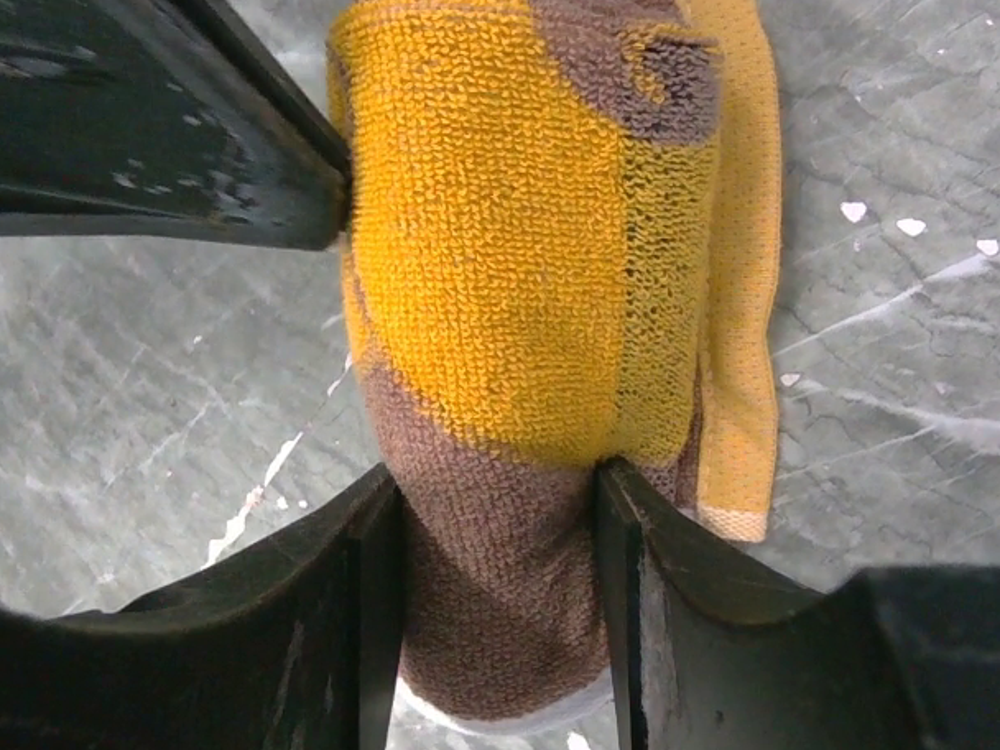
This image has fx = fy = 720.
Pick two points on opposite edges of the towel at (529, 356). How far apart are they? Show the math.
Physical size ≈ 8.1 cm
Endpoints: (355, 367), (766, 343)
Apparent size = √((766 − 355)² + (367 − 343)²) = 412 px
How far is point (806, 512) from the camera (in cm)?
15.0
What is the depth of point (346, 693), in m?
0.09
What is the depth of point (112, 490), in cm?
25.9
